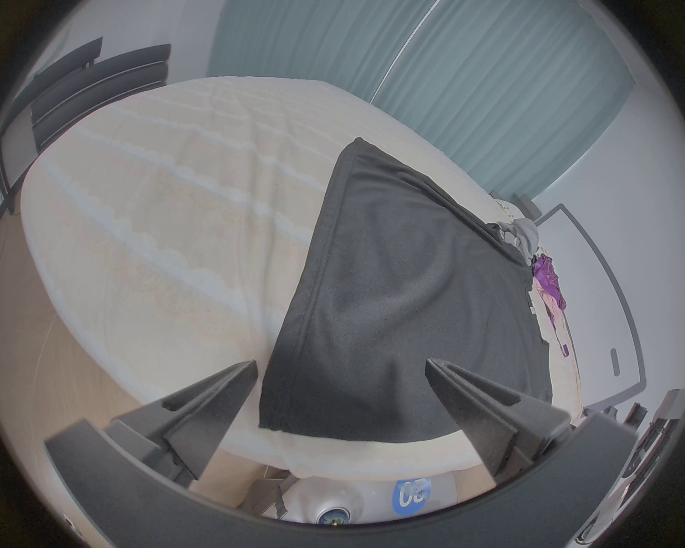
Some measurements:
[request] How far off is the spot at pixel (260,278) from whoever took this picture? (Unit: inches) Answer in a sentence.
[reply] The distance between the lens and the spot at pixel (260,278) is 4.6 inches.
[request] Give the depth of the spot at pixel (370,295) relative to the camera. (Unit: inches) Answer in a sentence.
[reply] The distance between the lens and the spot at pixel (370,295) is 5.6 inches.
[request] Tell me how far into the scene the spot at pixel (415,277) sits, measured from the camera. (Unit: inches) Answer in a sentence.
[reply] The spot at pixel (415,277) is at a depth of 7.0 inches.
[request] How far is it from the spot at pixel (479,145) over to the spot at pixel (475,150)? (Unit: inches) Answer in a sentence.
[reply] The distance of the spot at pixel (479,145) from the spot at pixel (475,150) is about 2.2 inches.
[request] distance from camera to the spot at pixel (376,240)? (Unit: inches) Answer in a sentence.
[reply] The camera is separated from the spot at pixel (376,240) by 7.0 inches.
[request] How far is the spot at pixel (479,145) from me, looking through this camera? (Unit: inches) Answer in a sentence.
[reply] The photo places the spot at pixel (479,145) at a depth of 42.3 inches.
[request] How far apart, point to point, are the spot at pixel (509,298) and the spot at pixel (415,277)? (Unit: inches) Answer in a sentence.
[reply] Measured in 3D, the distance from the spot at pixel (509,298) to the spot at pixel (415,277) is 11.3 inches.
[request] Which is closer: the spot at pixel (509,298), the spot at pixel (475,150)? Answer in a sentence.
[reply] Of the spot at pixel (509,298) and the spot at pixel (475,150), the camera is closer to the spot at pixel (509,298).
